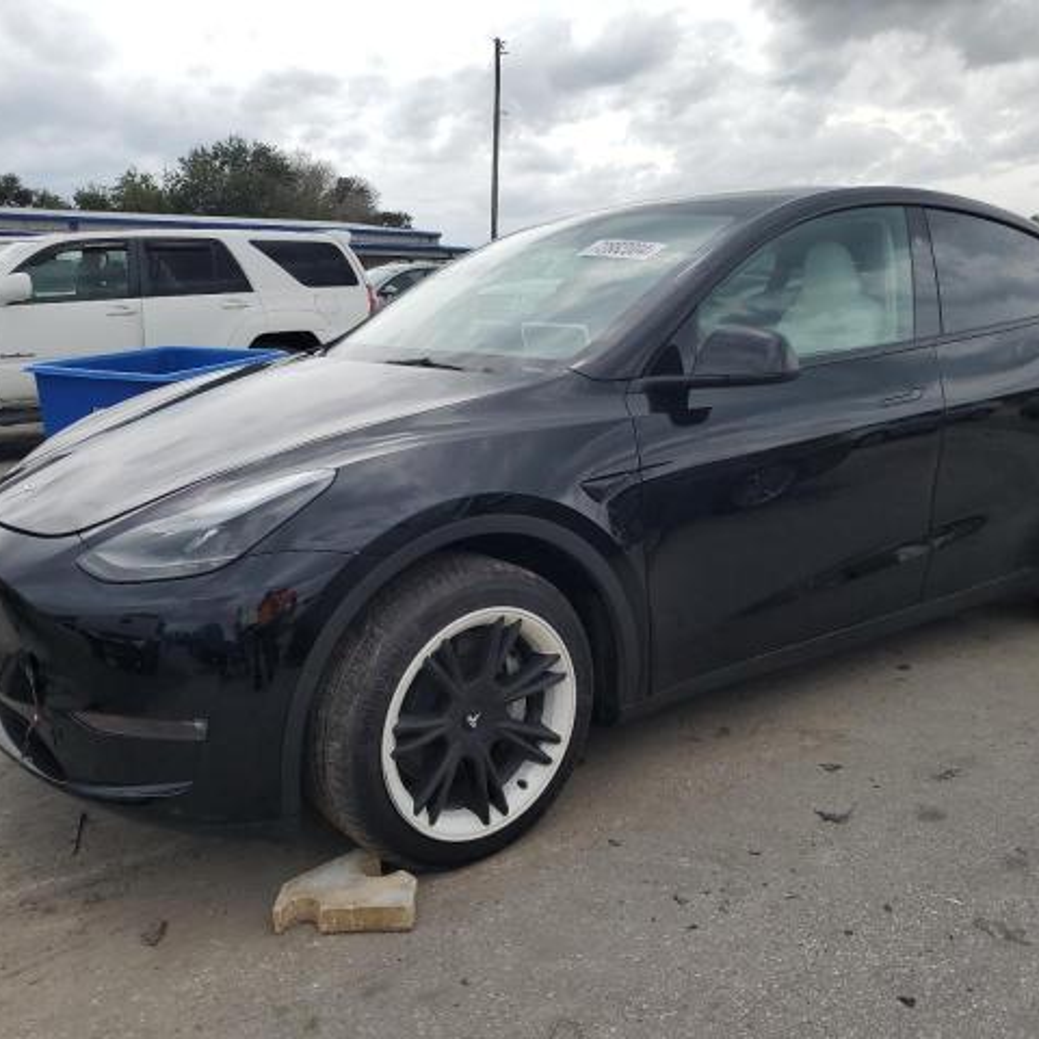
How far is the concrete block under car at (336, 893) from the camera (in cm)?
230.9
